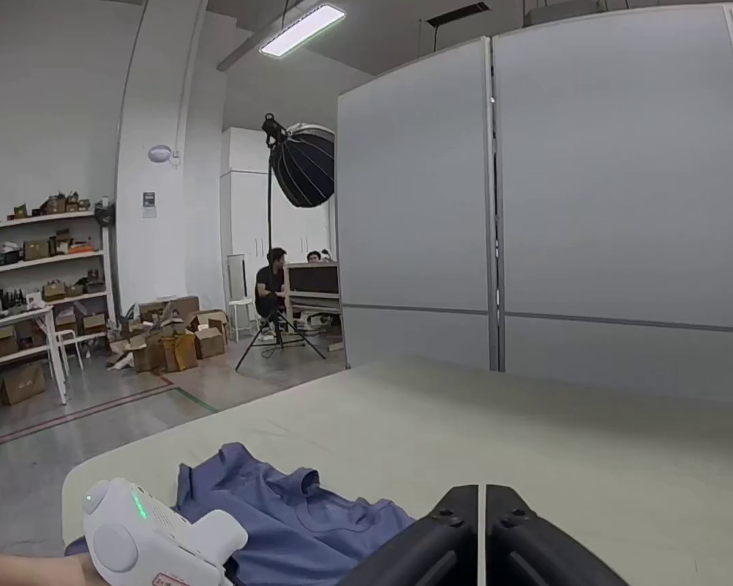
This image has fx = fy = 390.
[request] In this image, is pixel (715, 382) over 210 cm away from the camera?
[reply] Nope
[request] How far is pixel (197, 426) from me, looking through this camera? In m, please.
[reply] 0.901 m
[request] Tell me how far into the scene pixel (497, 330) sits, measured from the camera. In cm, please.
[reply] 152.9 cm
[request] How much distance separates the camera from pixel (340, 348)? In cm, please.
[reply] 388.2 cm
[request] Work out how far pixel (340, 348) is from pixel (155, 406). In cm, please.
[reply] 187.2 cm
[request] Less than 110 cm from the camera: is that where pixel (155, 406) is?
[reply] Nope
